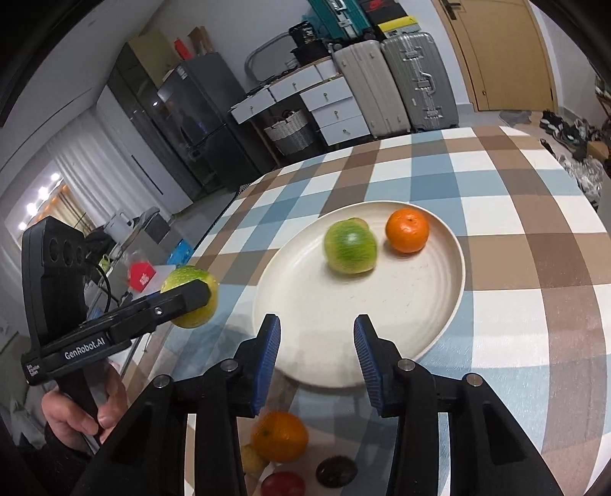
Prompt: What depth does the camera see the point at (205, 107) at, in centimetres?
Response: It's 176.1 centimetres away.

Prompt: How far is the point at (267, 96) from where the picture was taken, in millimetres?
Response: The point at (267, 96) sits about 1549 millimetres away.

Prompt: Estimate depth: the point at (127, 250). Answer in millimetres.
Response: It's roughly 1038 millimetres from the lens.

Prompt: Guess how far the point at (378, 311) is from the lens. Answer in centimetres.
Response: About 19.4 centimetres from the camera.

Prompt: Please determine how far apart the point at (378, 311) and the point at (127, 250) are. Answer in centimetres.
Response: I get 143.7 centimetres.

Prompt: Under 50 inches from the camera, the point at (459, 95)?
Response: no

